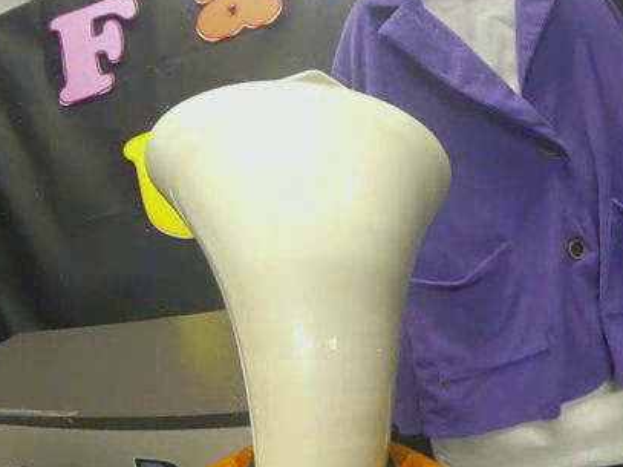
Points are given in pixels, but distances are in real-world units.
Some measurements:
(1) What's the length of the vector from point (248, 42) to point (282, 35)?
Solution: 8.5 cm
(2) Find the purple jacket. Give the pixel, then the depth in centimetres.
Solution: (548, 198), 48.2 cm
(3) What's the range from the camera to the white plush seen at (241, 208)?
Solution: not in frame
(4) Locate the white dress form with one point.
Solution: (579, 426)
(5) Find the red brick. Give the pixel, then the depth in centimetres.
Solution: not in this picture
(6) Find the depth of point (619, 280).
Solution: 45.1 cm
